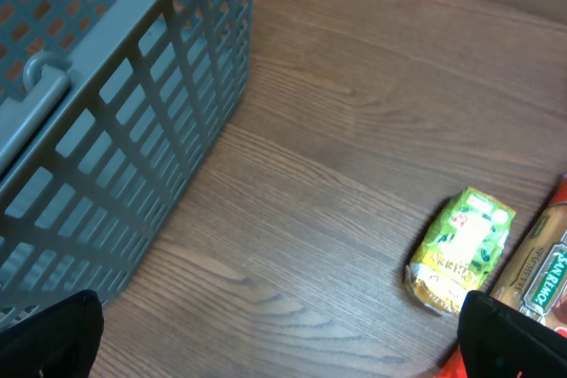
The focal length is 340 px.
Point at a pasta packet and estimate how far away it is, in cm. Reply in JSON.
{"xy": [454, 261], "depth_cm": 34.7}
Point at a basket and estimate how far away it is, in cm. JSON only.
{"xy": [124, 99], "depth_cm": 20.6}
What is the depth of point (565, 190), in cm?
38.4
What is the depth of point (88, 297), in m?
0.090
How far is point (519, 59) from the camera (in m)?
0.483
